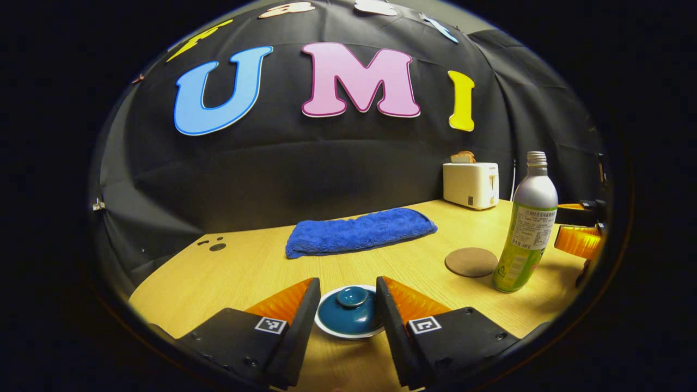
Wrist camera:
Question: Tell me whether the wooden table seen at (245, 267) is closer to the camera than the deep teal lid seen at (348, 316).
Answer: No.

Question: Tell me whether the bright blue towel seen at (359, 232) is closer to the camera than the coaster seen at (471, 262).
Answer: No.

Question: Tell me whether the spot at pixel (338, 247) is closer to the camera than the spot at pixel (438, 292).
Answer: No.

